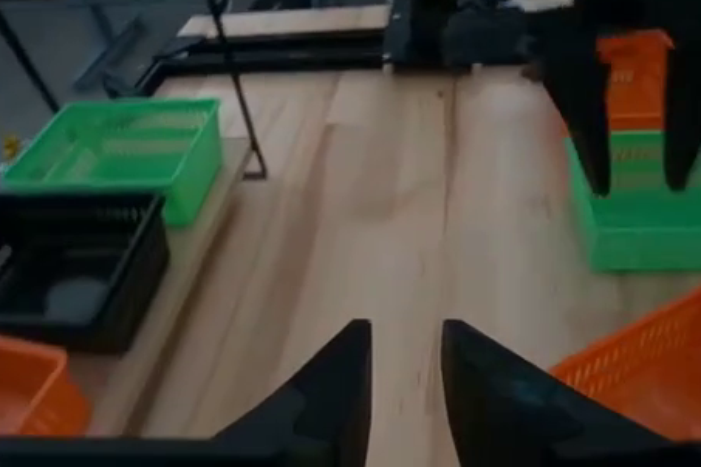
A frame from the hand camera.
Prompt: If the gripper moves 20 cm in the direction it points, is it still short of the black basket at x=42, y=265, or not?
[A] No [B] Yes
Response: [B]

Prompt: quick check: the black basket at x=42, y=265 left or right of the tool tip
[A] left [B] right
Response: [A]

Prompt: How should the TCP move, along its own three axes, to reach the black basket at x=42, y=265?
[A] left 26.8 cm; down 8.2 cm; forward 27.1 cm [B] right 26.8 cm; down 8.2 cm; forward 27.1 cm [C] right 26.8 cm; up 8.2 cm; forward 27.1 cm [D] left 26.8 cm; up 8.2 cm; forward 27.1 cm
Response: [A]

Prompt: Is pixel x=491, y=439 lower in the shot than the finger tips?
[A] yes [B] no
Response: [A]

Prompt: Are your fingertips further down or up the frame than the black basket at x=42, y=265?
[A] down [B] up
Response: [A]

